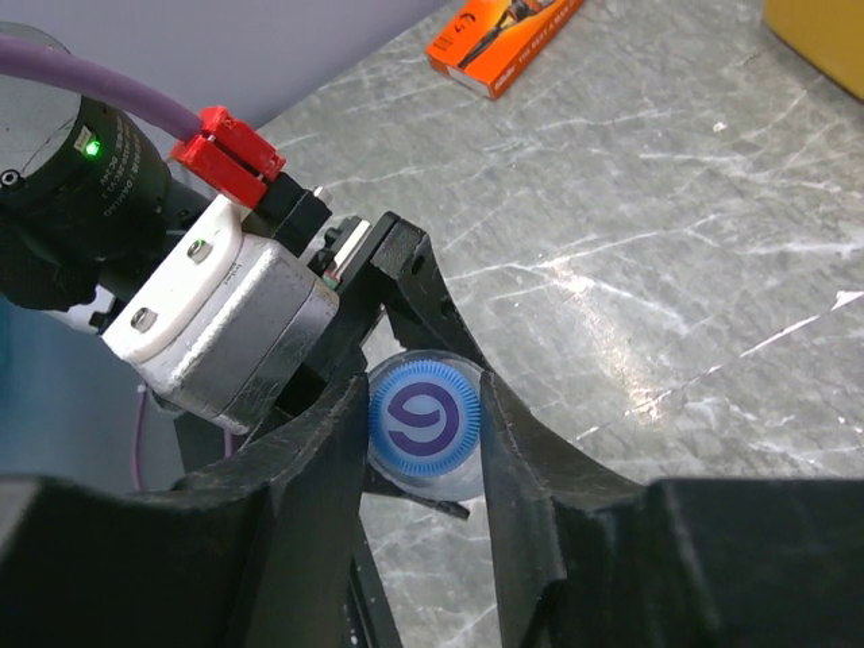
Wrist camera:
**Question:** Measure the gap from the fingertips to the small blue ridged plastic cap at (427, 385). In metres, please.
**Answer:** 0.009

